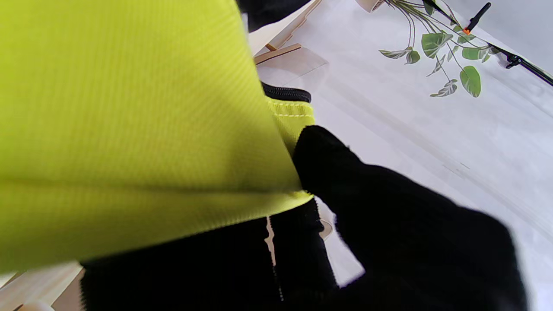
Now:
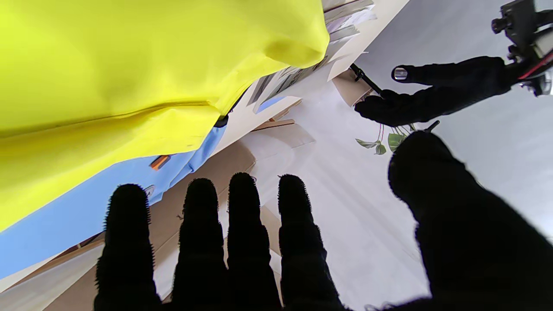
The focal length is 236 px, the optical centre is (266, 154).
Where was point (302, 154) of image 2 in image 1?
[313, 80]
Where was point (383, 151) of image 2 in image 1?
[417, 58]
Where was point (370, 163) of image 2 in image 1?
[399, 77]
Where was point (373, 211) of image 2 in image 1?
[406, 129]
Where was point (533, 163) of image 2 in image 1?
out of view
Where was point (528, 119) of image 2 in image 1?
out of view
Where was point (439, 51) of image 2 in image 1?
out of view
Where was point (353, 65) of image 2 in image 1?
out of view
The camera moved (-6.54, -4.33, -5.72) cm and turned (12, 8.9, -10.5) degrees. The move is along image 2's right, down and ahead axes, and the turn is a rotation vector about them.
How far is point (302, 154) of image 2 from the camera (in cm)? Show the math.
In image 1: (313, 80)
Lens distortion: small
Corrected for the turn = (313, 80) rotated by (-12, -8.9, 10.5) degrees = (282, 138)
Disparity in x = 282 − 302 = -20 px
Pixels from centre = 282 − 266 = 16 px
Depth = (focal length × move right − pixels from centre × move ahead) / disparity = (236 × (-6.54) − 16 × (-5.72)) / (-20) = (-1543.44 − (-91.52)) / (-20) = -1451.92 / (-20) = 72.6 cm
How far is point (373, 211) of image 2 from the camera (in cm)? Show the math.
In image 1: (406, 129)
Lens distortion: small
Corrected for the turn = (406, 129) rotated by (-12, -8.9, 10.5) degrees = (359, 200)
Disparity in x = 359 − 373 = -14 px
Pixels from centre = 359 − 266 = 93 px
Depth = (focal length × move right − pixels from centre × move ahead) / disparity = (236 × (-6.54) − 93 × (-5.72)) / (-14) = (-1543.44 − (-531.96)) / (-14) = -1011.48 / (-14) = 72.2 cm
